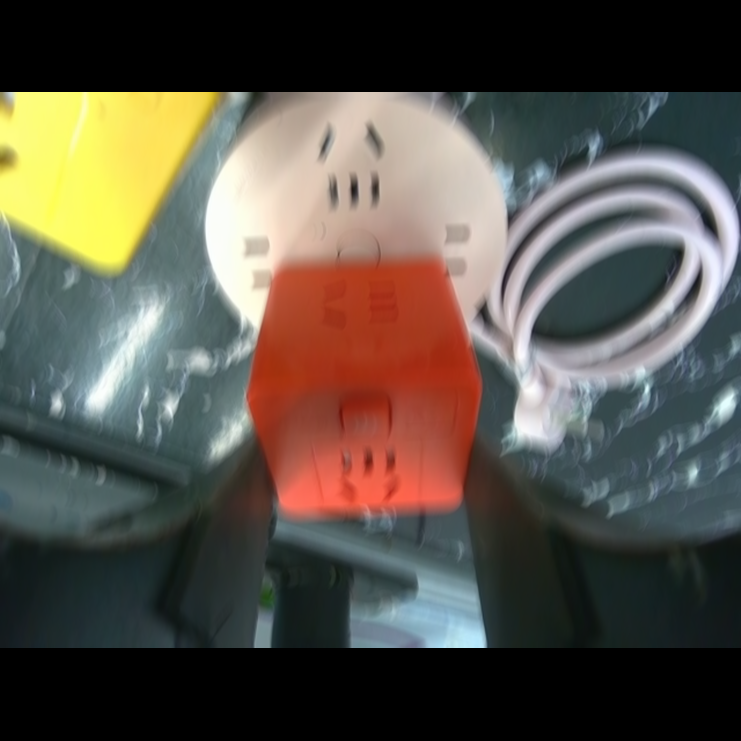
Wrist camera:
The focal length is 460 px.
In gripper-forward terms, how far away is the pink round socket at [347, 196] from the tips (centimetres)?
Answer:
4.8 cm.
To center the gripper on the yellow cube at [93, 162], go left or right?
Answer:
Left.
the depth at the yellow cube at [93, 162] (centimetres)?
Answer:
7.0 cm.
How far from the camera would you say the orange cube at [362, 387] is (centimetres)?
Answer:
10.7 cm.
